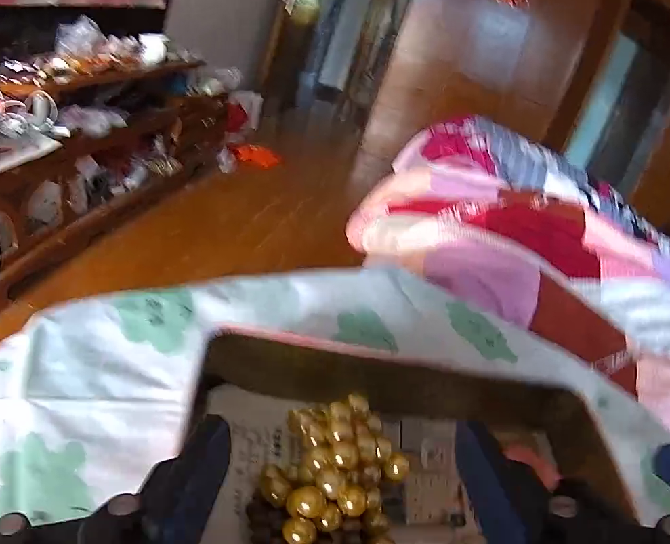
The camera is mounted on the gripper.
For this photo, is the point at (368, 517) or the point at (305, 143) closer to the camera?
the point at (368, 517)
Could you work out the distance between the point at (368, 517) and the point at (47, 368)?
6.0 inches
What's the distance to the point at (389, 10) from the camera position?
128.6 inches
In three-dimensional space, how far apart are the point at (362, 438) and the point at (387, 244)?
21.1 inches
